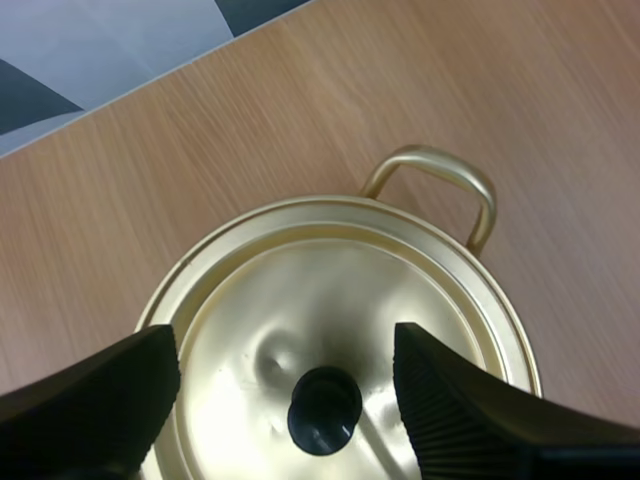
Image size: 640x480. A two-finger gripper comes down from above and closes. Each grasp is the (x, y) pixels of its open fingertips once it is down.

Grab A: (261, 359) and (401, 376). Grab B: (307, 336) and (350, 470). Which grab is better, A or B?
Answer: B

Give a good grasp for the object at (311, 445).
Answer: [[270, 376], [385, 429]]

